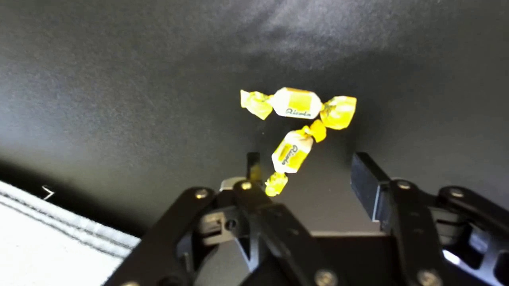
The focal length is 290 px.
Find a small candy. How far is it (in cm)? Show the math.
Location: (290, 153)
Edge pixels: (266, 184), (319, 119)
Span in pixels = √((319 - 266)² + (184 - 119)²) = 84 px
Real span ≈ 5.0 cm
Depth = focal length × real span / span in pixels = 290 × 5.0 / 84 = 17.3 cm
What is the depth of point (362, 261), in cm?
8.5
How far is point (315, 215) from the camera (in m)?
0.20
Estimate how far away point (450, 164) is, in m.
0.17
